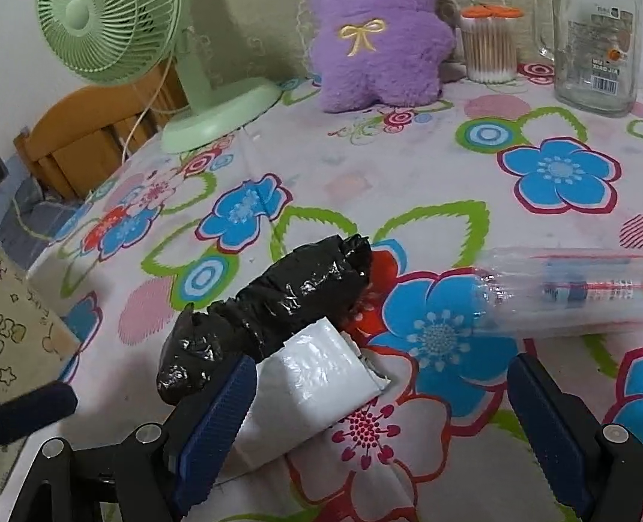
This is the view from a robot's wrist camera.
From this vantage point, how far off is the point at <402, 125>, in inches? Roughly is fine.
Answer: 11 inches
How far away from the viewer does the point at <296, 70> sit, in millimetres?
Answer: 479 millimetres
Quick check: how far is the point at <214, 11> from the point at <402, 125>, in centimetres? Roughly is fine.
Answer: 38 centimetres
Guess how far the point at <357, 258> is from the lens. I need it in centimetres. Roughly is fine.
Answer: 16 centimetres
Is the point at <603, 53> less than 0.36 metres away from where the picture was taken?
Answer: yes
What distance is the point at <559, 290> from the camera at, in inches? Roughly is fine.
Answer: 5 inches
